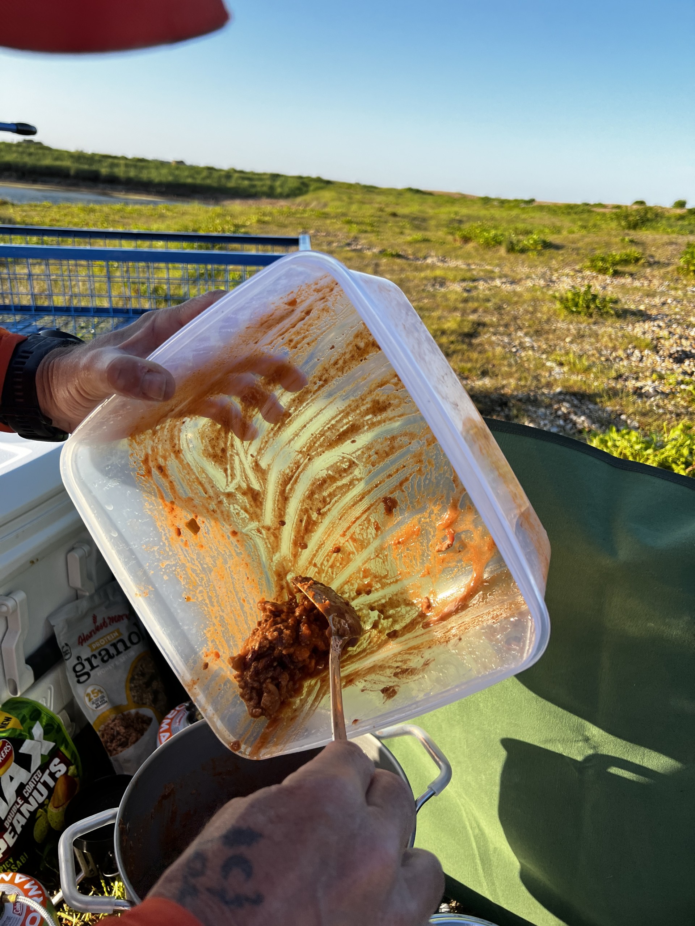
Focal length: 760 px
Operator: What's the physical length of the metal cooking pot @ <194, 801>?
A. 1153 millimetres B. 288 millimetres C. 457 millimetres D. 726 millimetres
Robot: B. 288 millimetres
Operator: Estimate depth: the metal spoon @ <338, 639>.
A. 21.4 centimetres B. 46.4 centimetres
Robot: B. 46.4 centimetres
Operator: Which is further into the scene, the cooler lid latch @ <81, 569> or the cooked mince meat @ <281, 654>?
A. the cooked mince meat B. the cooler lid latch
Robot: B. the cooler lid latch
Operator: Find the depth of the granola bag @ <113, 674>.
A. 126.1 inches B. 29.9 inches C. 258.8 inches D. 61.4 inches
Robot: B. 29.9 inches
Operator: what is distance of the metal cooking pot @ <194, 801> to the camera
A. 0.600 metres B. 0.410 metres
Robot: A. 0.600 metres
